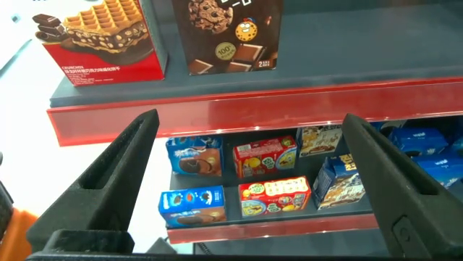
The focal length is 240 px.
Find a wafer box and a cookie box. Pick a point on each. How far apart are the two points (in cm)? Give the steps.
Wafer box: pixel (228, 28), depth ≈ 18.7 cm
Cookie box: pixel (282, 195), depth ≈ 45.5 cm
Offset across the image ≈ 22.6 cm
Depth offset = 45.5 - 18.7 = 26.8 cm
Straight-line distance = √(offset across the image² + depth offset²) = √(22.6² + 26.8²) = 35.1 cm
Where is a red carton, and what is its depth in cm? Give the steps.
Pixel: (262, 156)
Edge pixels: (234, 162), (296, 151)
Span in the image = √((296 - 234)² + (162 - 151)²) = 63 px
Real span ≈ 14.1 cm
Distance from the camera = focal length · real span / span in the image = 240 · 14.1 / 63 = 53.7 cm
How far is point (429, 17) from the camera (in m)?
0.292
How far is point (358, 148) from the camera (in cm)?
11.0
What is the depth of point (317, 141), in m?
0.553
